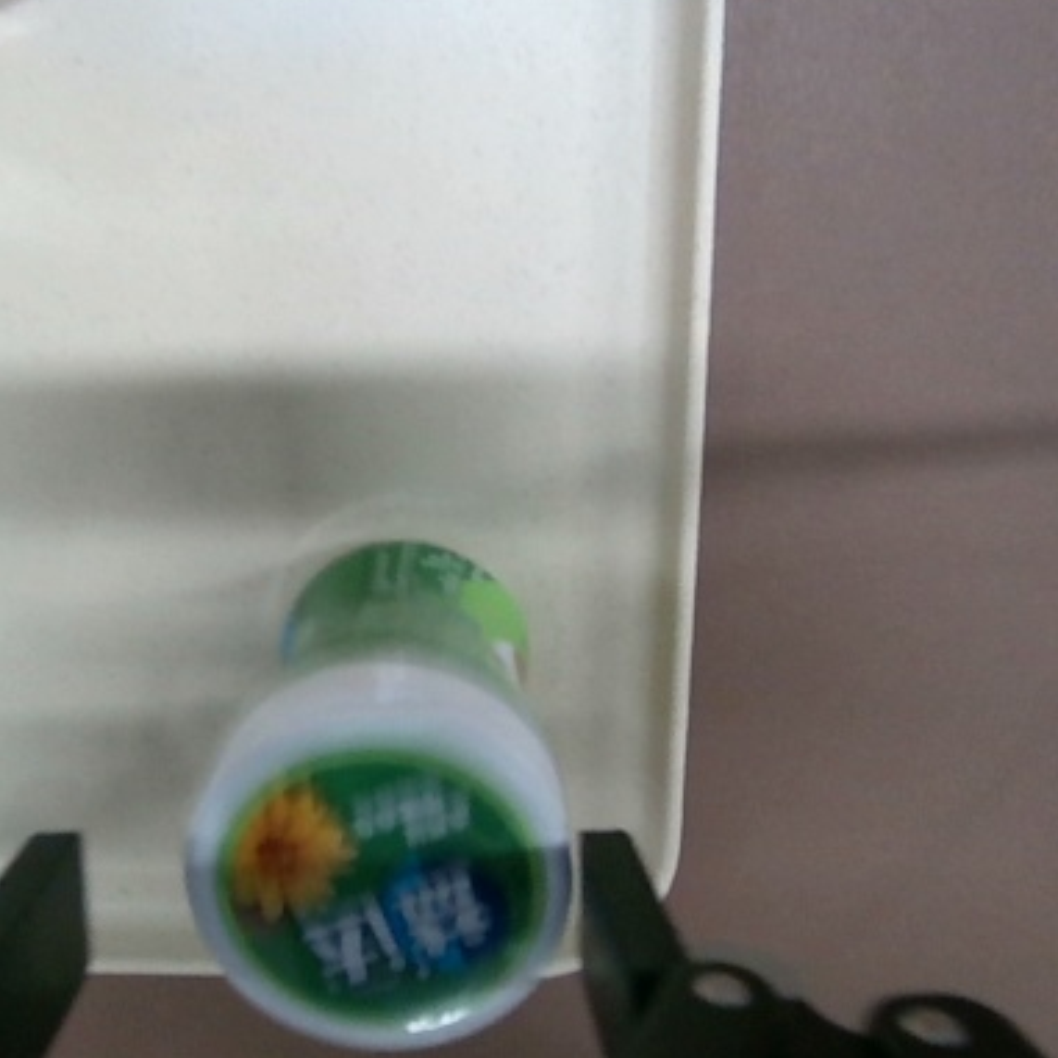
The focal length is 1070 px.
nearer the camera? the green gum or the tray green gum
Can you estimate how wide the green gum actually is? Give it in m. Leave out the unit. 0.053
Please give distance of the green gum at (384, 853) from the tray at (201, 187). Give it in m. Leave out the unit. 0.128
